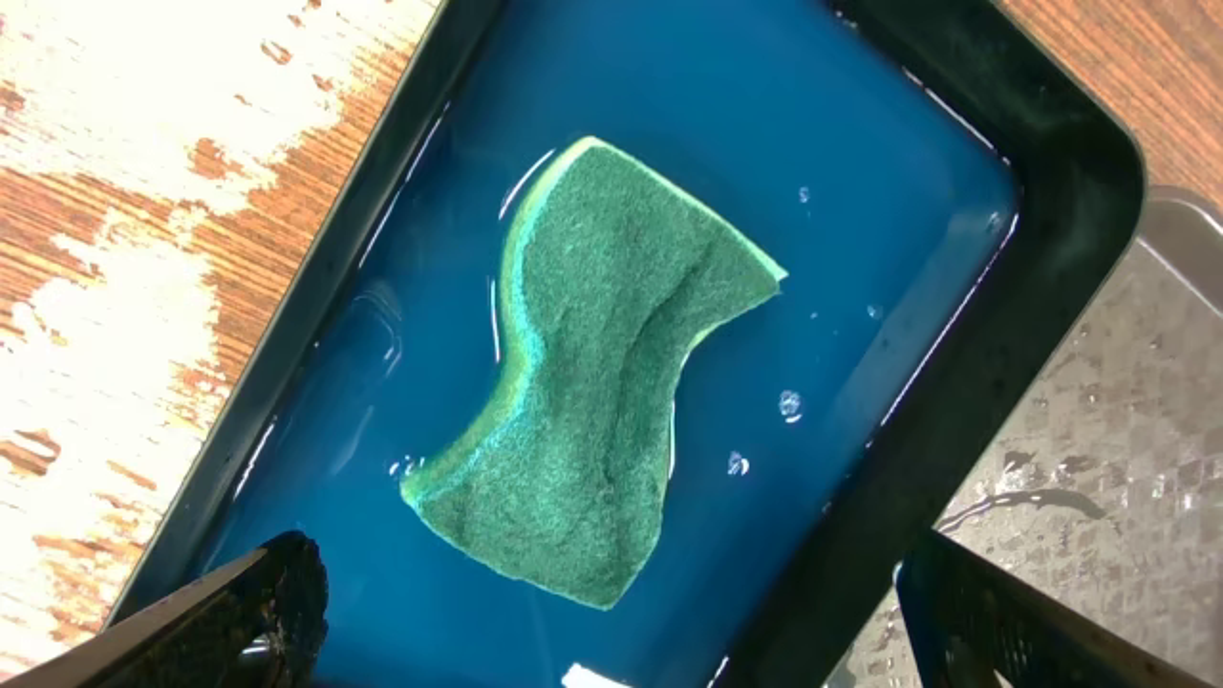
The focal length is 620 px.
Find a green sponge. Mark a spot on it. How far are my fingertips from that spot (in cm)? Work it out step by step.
Where the fingertips would meet: at (605, 565), depth ≈ 9.5 cm
Green sponge: at (602, 383), depth ≈ 16.5 cm
Ahead = object depth - fingertip depth = 16.5 - 9.5 = 7.0 cm
Right of the fingertips ≈ -0.1 cm
Down from the fingertips ≈ -2.4 cm
Straight-line distance = √(ahead² + right² + down²) = √(7.0² + (-0.1)² + (-2.4)²) = 7.4 cm
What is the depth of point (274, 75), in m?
0.158
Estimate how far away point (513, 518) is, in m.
0.169
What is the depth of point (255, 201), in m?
0.164
